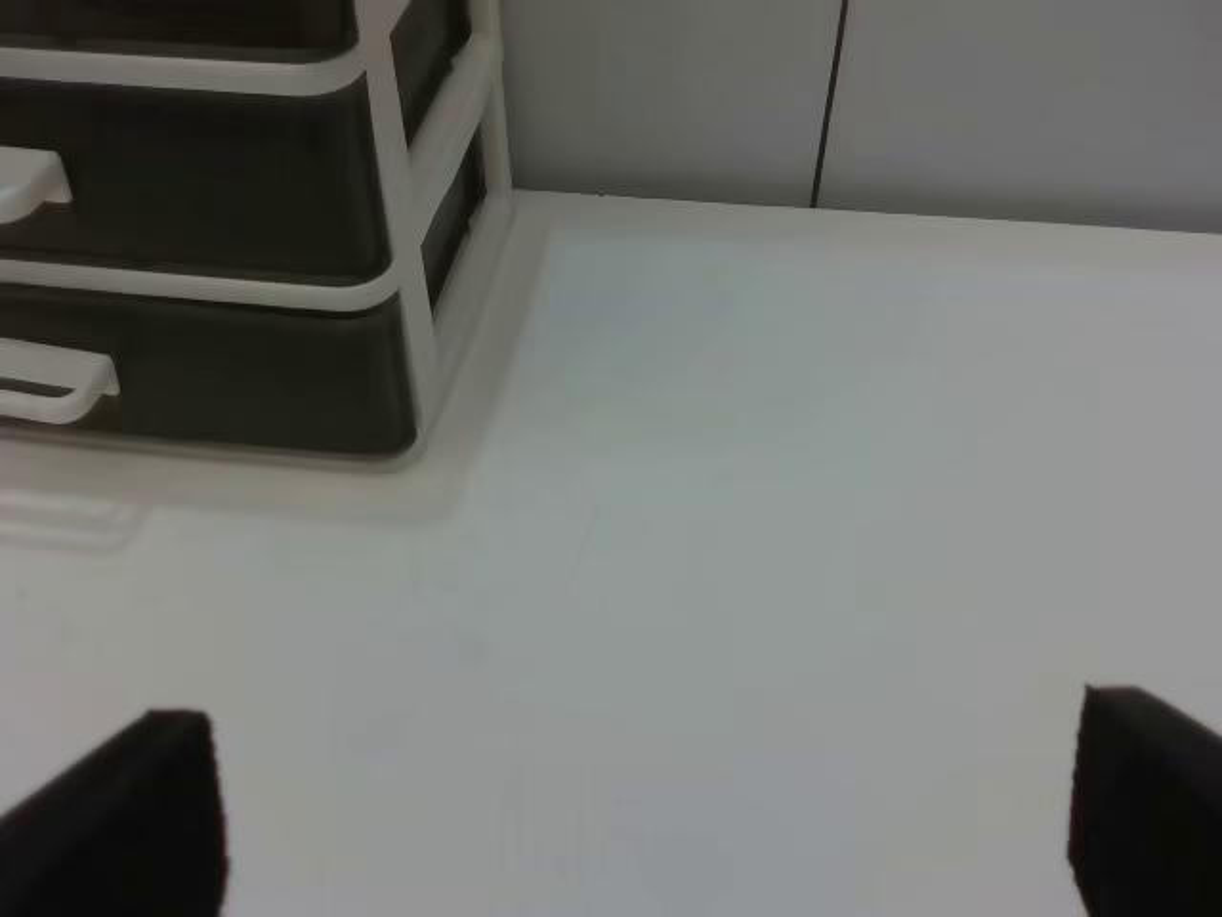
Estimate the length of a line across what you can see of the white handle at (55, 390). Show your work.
True size ≈ 3.1 cm
Opposite edges: (50, 422), (62, 348)
Size in the image = √((62 - 50)² + (422 - 348)²) = 75 px
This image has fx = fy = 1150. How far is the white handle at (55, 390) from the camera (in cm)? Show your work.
Distance = focal length · true size / size in the image = 1150 · 3.1 / 75 = 47.5 cm
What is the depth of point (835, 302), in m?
0.589
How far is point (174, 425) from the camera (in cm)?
51.2
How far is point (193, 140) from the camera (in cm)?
41.0
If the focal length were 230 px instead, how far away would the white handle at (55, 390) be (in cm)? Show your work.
Distance = focal length · true size / size in the image = 230 · 3.1 / 75 = 9.5 cm
